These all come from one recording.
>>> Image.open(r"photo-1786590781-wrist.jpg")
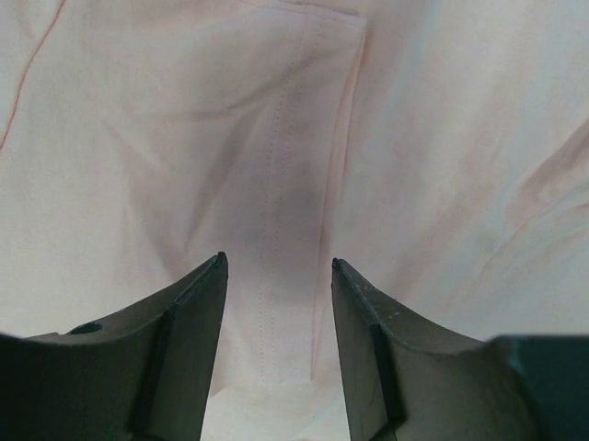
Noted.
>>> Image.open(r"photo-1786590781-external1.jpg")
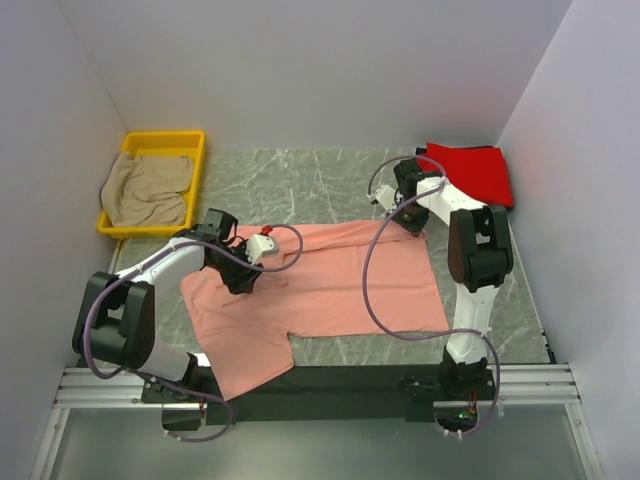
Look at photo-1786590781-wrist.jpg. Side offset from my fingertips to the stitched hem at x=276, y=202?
Just about 2 millimetres left.
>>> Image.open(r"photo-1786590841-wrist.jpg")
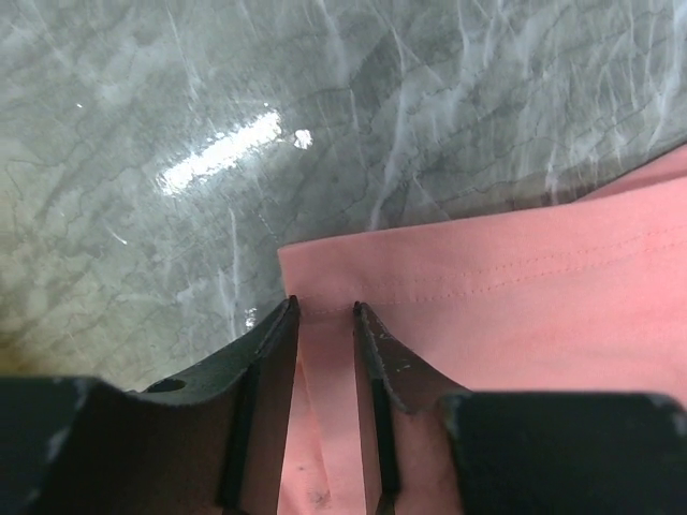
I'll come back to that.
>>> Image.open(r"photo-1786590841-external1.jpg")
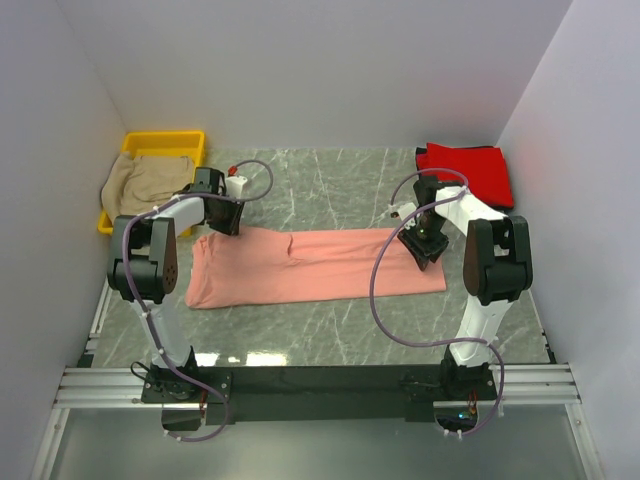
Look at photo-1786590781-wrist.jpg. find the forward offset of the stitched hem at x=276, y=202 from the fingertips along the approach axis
Around 32 millimetres to go.
